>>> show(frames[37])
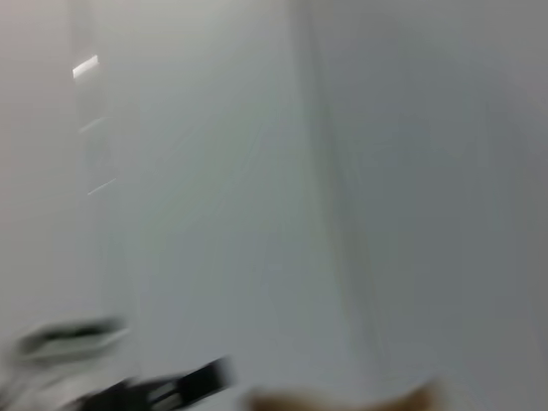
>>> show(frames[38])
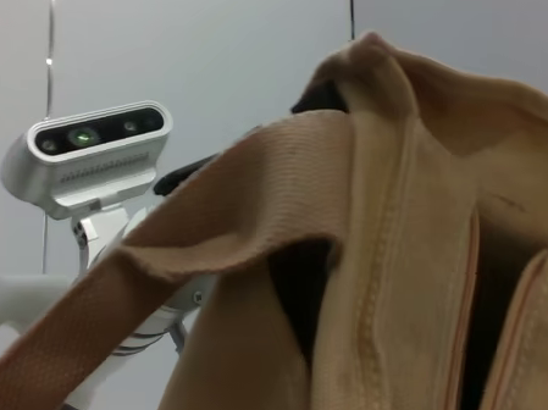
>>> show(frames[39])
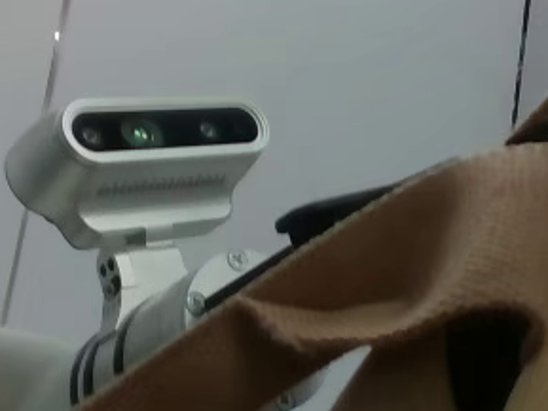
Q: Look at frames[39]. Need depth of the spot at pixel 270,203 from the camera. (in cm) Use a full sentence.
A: The distance between the lens and the spot at pixel 270,203 is 90.7 centimetres.
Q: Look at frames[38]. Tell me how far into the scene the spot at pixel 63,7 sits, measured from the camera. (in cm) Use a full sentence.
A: Measured from the camera, the spot at pixel 63,7 is 85.4 centimetres away.
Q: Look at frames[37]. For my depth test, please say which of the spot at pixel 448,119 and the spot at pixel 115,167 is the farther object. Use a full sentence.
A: Of the two, the spot at pixel 448,119 and the spot at pixel 115,167, the farther is the spot at pixel 115,167.
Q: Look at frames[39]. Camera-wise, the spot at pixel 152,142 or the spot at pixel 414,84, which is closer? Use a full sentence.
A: The spot at pixel 152,142 and the spot at pixel 414,84 differ in depth, and the closer of them is the spot at pixel 152,142.
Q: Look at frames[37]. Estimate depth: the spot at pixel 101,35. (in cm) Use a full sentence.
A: The z-distance from the camera to the spot at pixel 101,35 is 97.5 centimetres.
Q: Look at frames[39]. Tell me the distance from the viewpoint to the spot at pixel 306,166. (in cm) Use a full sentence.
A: The distance between the lens and the spot at pixel 306,166 is 92.2 centimetres.
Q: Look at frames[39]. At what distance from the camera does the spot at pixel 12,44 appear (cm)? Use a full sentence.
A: The spot at pixel 12,44 lies at roughly 90.3 centimetres from the camera.
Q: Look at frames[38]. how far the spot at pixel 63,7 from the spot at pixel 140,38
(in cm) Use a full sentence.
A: The distance of the spot at pixel 63,7 from the spot at pixel 140,38 is about 9.3 centimetres.
